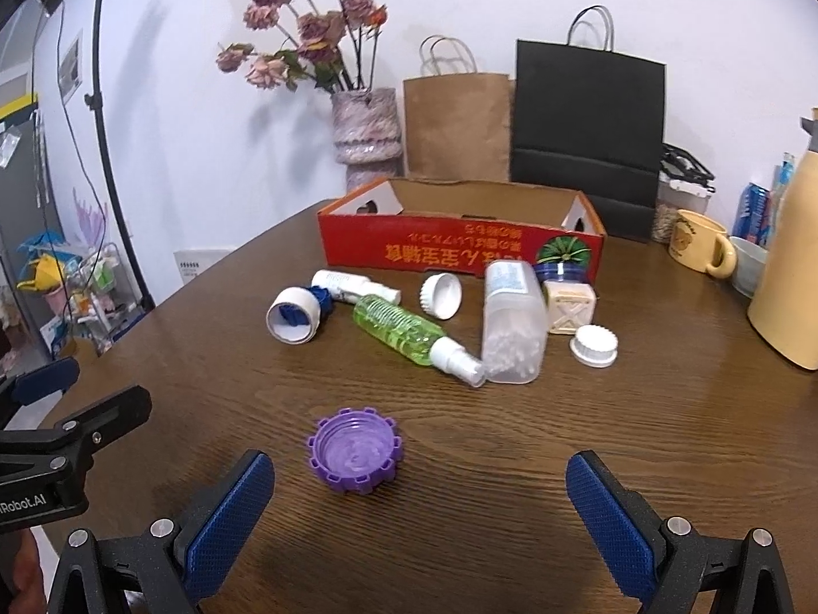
The real-world distance between the white bottle @ (513, 307) and the red box @ (392, 224) is approximately 205 millimeters.
The real width of the white bottle @ (513, 307) is roughly 42 millimeters.
Checking the purple notched cap against the red box, the one with less depth is the purple notched cap.
The distance from the camera to the white tape roll @ (294, 299) comes out to 282 millimeters.
